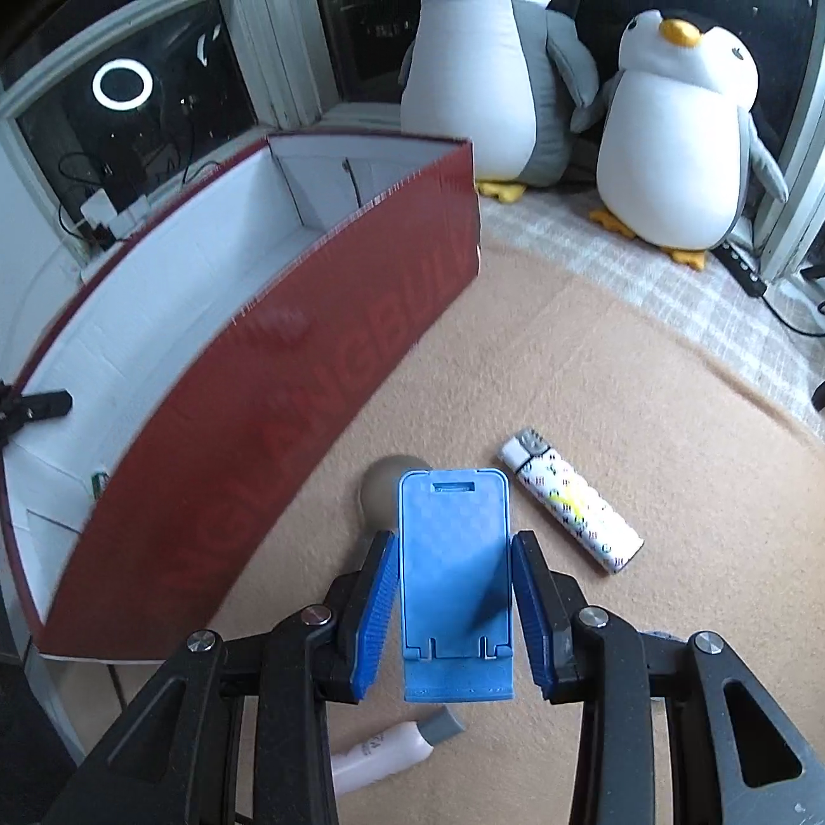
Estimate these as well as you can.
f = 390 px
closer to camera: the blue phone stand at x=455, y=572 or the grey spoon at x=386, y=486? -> It's the blue phone stand.
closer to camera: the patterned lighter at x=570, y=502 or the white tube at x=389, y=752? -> It's the white tube.
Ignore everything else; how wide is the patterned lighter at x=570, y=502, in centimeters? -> Just about 2.3 cm.
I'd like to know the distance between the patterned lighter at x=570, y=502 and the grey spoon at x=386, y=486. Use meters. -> approx 0.087 m
